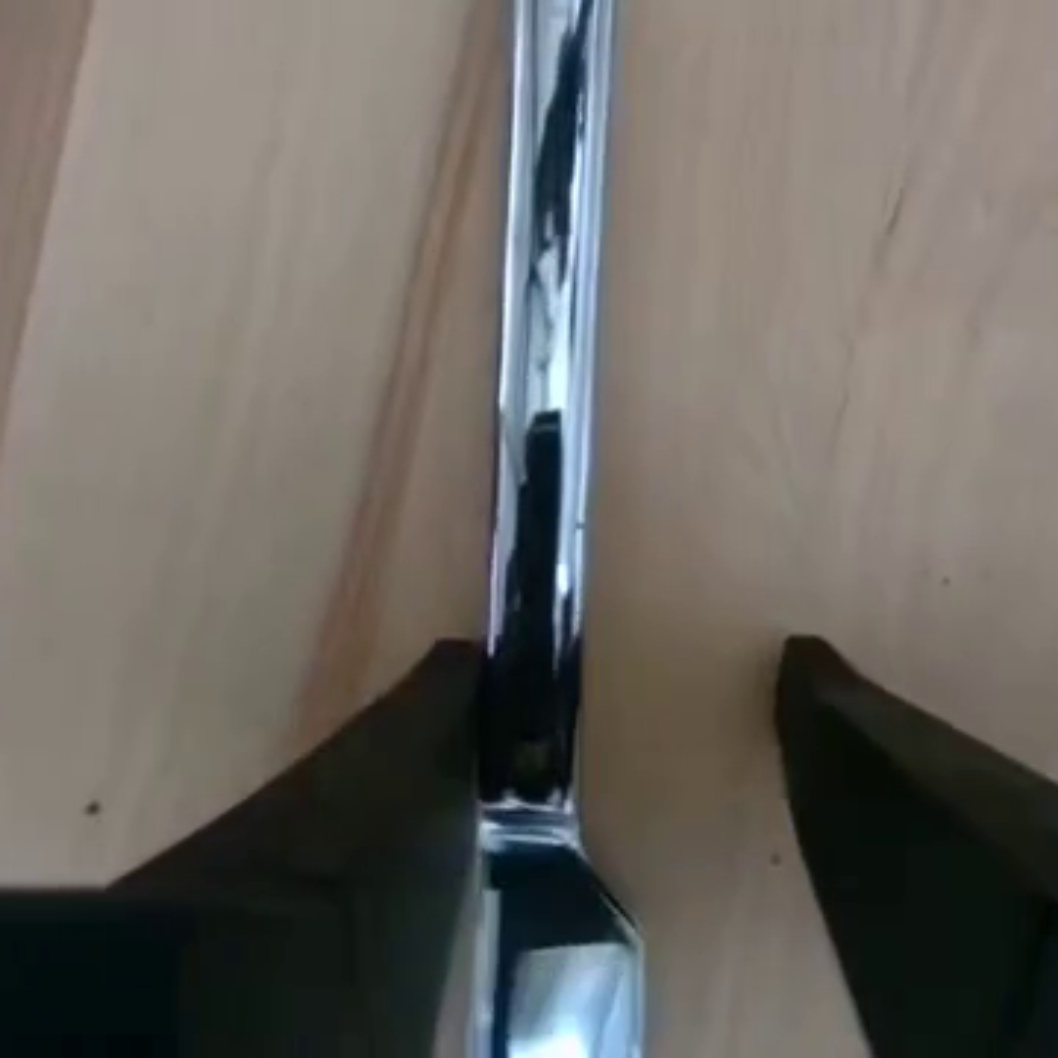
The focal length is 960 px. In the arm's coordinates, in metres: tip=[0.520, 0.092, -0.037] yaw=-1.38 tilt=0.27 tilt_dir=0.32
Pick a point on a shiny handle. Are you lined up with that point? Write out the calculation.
Shiny handle: pixel (539, 442)
Spot straight below the gripper: (625, 697)
Offset right in the image ≈ -0.010 m
Offset up in the image ≈ 0.028 m
Image right, in the arm's axes = (cos(yaw), sin(yaw)) = (cos(-1.38), sin(-1.38)) = (0.190, -0.982)
Image up, in the arm's axes = (-sin(yaw), cos(yaw)) = (0.982, 0.190)
Move = offset right × image right + offset up × image up = -0.010 × (0.190, -0.982) + 0.028 × (0.982, 0.190) = (0.026, 0.015) m
New position = tip + move = (0.520, 0.092) + (0.026, 0.015) = (0.546, 0.107) m
Length of the move = √(0.026² + 0.015²) = 0.030 m
Lined up (within 0.02 m)? 0.030 ≥ 0.02, so no
